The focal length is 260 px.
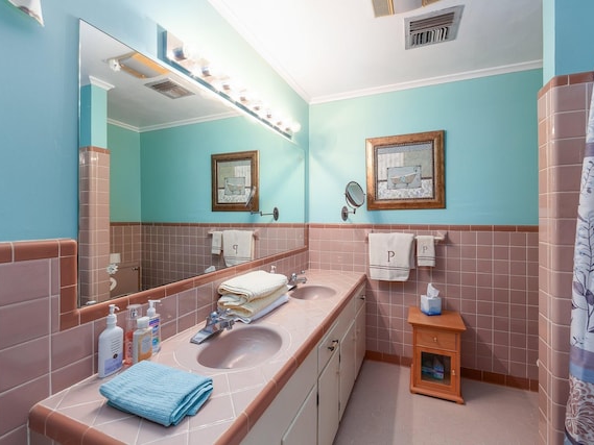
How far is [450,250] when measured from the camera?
2.05 meters

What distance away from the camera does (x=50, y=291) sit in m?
0.73

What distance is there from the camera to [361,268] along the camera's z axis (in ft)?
7.58

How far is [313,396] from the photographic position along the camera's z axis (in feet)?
3.75

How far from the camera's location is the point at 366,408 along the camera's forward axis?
1.75m

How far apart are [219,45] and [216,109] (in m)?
0.34

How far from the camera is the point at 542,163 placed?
1.00 m

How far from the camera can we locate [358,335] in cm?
199

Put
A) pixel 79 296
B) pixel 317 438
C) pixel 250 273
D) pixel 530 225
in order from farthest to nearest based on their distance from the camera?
pixel 530 225, pixel 250 273, pixel 317 438, pixel 79 296

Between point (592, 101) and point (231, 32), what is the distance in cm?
162

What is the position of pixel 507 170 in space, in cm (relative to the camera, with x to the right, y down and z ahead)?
(155, -39, 190)

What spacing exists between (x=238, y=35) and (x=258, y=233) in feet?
3.93

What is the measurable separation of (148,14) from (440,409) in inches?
104

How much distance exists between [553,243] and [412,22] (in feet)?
4.49

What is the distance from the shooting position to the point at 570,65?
0.89 meters

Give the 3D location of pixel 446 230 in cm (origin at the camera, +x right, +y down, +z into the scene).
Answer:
(118, 6, 205)

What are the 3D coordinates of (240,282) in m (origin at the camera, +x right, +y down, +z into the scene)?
(-0.28, 0.31, 1.35)

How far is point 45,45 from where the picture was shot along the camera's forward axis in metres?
0.75

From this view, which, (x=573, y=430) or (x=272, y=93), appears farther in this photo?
(x=272, y=93)

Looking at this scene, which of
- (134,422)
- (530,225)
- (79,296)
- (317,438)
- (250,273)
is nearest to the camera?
(134,422)

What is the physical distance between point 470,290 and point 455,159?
3.34 ft

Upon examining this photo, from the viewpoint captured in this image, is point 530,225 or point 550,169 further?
point 530,225
